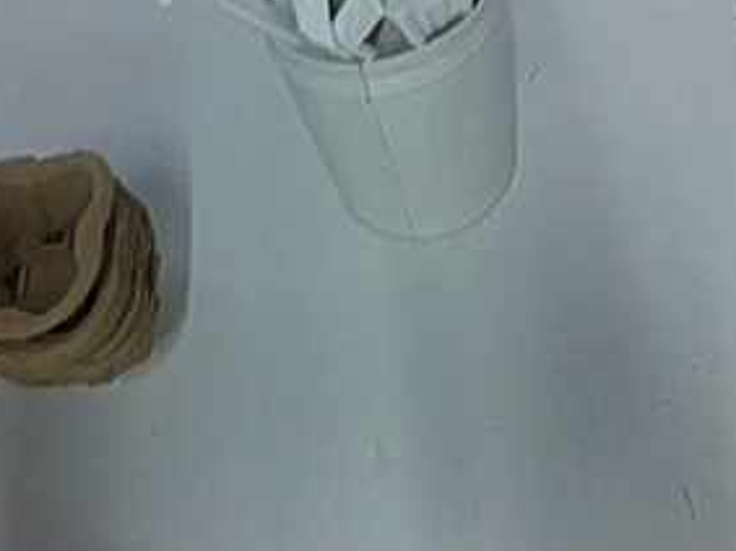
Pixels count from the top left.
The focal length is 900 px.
Prompt: Looking at this photo, what's the depth of the point at (x=126, y=276), in cm? No need to be exact.
Response: 42 centimeters

Prompt: Estimate the camera's range to the point at (x=55, y=448). (Unit: cm) No need to be exact.
Response: 48 centimeters

Prompt: Estimate the distance from the camera to the point at (x=250, y=414). (Unit: cm) No need to be exact.
Response: 46 centimeters

Prompt: Could you estimate how far the point at (x=721, y=214) is from the camera, in cm? No need to be exact.
Response: 46 centimeters

